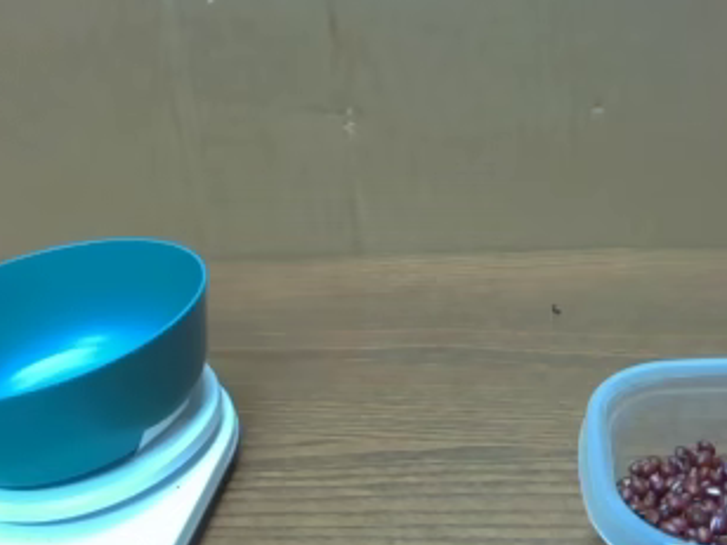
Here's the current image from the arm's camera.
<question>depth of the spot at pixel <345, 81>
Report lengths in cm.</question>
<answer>59.9 centimetres</answer>
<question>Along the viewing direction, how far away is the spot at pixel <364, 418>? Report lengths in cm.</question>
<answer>43.9 centimetres</answer>
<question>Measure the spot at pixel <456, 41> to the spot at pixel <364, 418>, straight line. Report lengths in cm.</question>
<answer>29.3 centimetres</answer>
